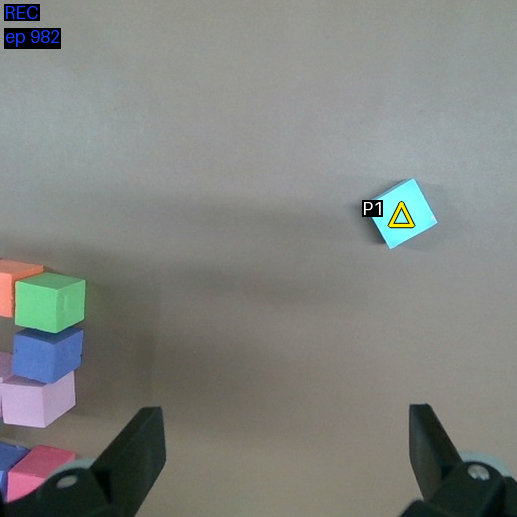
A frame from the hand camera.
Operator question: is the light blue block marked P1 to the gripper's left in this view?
No

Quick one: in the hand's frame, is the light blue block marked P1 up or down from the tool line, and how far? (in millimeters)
76 millimeters up

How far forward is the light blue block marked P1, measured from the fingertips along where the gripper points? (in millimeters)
319 millimeters

